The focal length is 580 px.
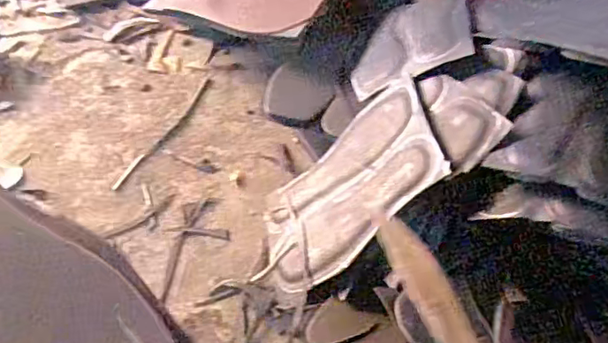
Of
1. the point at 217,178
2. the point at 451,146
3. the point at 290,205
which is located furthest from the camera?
the point at 217,178

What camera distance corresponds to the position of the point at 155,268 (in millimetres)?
737

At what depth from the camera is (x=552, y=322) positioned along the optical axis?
601mm

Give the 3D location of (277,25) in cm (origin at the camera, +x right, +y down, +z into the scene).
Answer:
(-3.8, -21.5, 85.0)

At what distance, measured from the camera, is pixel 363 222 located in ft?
2.11

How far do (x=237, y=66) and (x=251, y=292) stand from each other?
37.1cm

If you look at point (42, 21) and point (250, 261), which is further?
point (42, 21)

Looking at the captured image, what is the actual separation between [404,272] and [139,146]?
447mm

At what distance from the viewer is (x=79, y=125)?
878 mm

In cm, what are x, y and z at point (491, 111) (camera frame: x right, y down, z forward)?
(19.5, -6.2, 60.0)

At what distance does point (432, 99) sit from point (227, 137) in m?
0.32

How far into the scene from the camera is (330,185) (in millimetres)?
706

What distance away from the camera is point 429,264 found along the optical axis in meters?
0.61

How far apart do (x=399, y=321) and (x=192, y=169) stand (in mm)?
379

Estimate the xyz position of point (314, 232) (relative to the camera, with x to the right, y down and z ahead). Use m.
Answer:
(0.012, 0.074, 0.693)

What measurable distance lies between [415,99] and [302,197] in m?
0.19

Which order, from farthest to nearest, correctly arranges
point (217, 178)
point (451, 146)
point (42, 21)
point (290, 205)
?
point (42, 21) → point (217, 178) → point (290, 205) → point (451, 146)

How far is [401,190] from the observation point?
619 millimetres

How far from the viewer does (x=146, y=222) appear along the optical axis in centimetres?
77.8

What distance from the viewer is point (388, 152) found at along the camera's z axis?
0.66 m

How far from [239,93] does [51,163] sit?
0.29m

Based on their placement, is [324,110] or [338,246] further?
[324,110]

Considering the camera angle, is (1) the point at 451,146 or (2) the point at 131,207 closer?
(1) the point at 451,146
